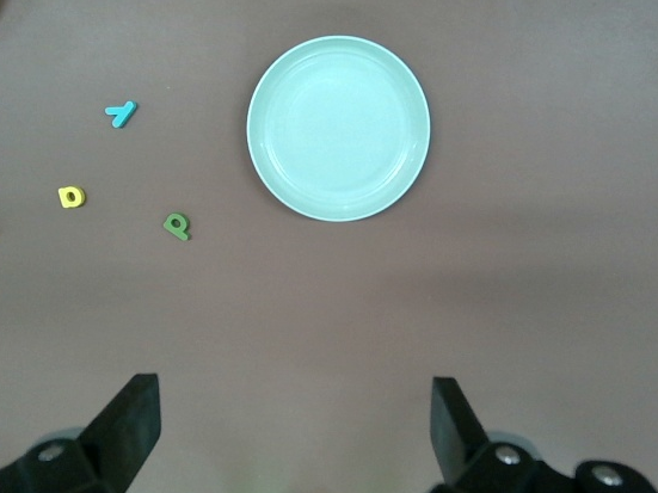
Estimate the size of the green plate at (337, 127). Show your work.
Physical size: about 20.0 cm
Opposite edges: (338, 36), (338, 221)
Apparent size = 221 - 36 = 185 px
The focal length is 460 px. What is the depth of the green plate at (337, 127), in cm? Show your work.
Depth = focal length * physical size / apparent size = 460 * 20.0 / 185 = 49.7 cm
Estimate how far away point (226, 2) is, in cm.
49.3
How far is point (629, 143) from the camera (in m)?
0.53
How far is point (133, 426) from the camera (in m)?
0.13
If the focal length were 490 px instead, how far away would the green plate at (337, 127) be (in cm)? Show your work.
Depth = focal length * physical size / apparent size = 490 * 20.0 / 185 = 53.0 cm
